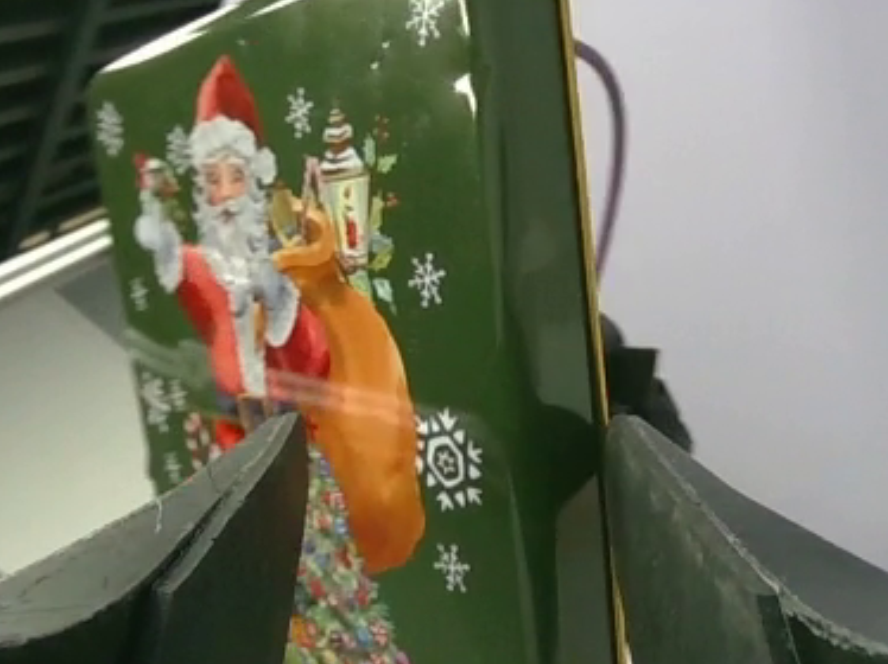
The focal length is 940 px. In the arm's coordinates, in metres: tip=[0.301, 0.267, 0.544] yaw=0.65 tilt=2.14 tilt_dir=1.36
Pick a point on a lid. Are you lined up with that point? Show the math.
Lid: pixel (373, 382)
Going straight down, the gripper lands at: (499, 475)
Error right in the image ≈ -0.003 m
Error up in the image ≈ 0.026 m
Image right, in the arm's axes = (cos(yaw), sin(yaw)) = (cos(0.65), sin(0.65)) = (0.796, 0.605)
Image up, in the arm's axes = (-sin(yaw), cos(yaw)) = (-0.605, 0.796)
Move = error right · image right + error up · image up = -0.003 · (0.796, 0.605) + 0.026 · (-0.605, 0.796) = (-0.018, 0.019) m
New position = tip + move = (0.301, 0.267) + (-0.018, 0.019) = (0.283, 0.286) m
Length of the move = √((-0.018)² + 0.019²) = 0.026 m
Lined up (within 0.02 m)? 0.026 ≥ 0.02, so no
